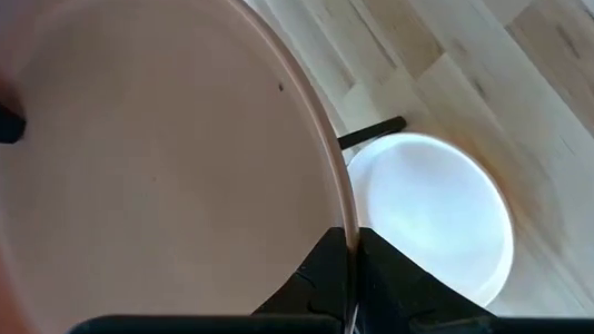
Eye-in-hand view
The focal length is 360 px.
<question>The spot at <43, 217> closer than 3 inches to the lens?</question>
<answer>No.</answer>
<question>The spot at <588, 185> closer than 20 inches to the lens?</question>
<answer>Yes.</answer>
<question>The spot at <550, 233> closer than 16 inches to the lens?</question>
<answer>Yes.</answer>
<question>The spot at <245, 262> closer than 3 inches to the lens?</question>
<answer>No.</answer>
